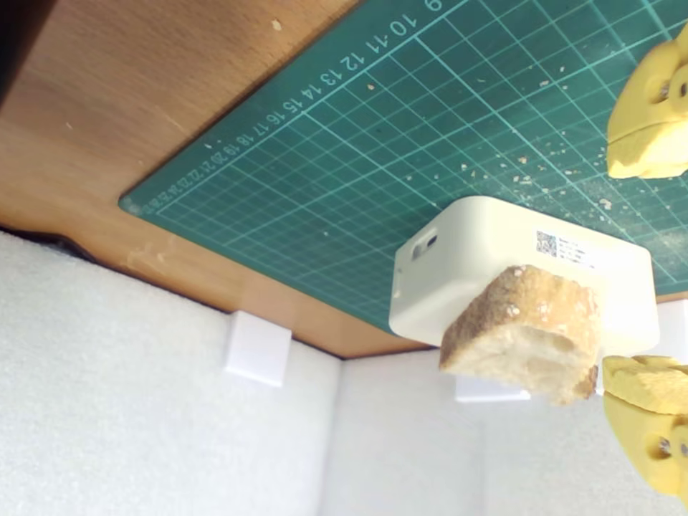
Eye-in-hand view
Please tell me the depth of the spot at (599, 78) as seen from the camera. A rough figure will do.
9 inches.

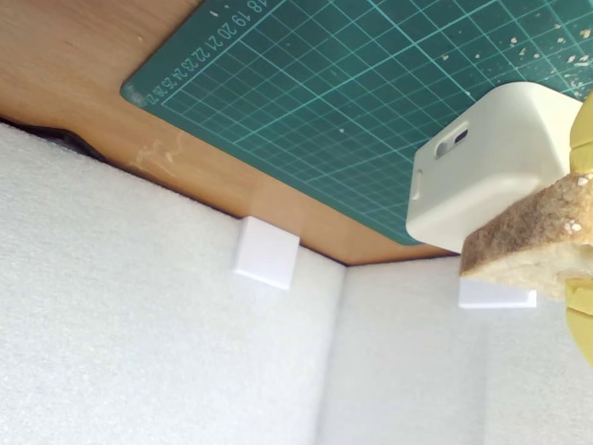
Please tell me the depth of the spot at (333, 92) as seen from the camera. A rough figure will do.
11 inches.

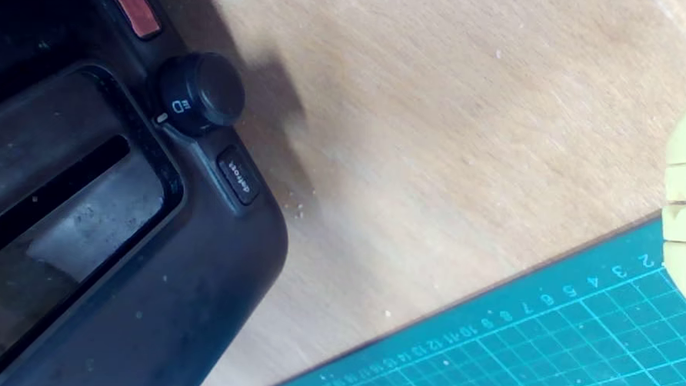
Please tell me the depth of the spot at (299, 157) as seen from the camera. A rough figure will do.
13 inches.

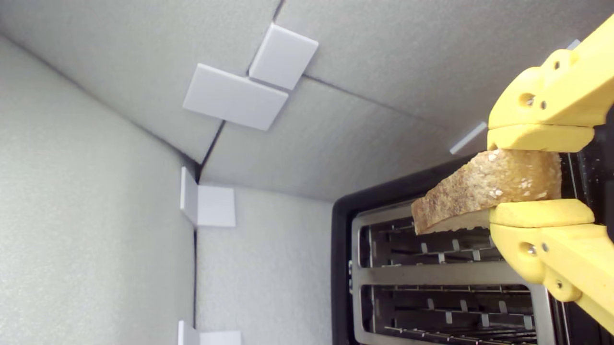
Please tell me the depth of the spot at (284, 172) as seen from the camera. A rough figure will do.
23 inches.

